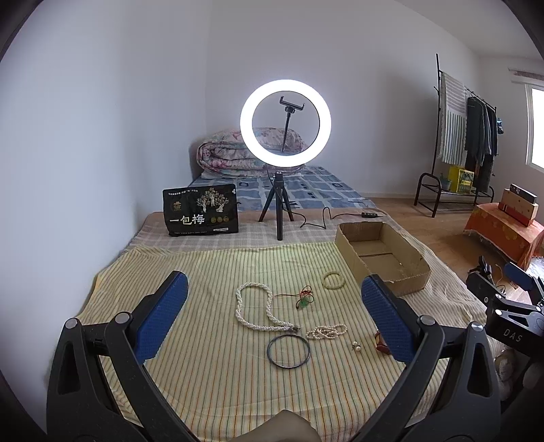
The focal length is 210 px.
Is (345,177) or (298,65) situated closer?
(298,65)

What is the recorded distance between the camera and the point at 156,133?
0.749 meters

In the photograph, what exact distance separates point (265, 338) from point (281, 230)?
366 mm

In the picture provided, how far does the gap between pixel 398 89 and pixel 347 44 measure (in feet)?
2.305

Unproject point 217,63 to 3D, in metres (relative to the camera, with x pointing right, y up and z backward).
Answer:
(-0.488, 1.320, -1.433)

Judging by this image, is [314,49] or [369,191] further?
[369,191]

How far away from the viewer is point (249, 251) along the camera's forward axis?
554 mm

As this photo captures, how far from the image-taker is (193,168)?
1332 mm

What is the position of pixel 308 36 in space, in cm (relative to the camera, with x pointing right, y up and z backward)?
(32.0, 163.1, -137.1)

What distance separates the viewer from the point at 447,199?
1.966m

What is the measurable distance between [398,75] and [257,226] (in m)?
2.167

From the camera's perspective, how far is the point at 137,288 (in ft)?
1.240

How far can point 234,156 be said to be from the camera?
4.232 feet

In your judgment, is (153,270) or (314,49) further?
(314,49)

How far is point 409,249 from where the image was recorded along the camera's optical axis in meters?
0.461

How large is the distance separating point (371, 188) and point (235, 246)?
1866 mm

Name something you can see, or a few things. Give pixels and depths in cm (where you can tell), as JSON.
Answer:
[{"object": "small pearl strand", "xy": [326, 332]}, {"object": "pale green bangle", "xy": [334, 279]}, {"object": "open cardboard box", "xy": [380, 255], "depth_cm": 52.7}, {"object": "cable", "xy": [323, 218]}, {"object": "dark ring bangle", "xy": [288, 350]}, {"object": "tripod", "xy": [285, 122]}]

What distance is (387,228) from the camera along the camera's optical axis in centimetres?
56.5
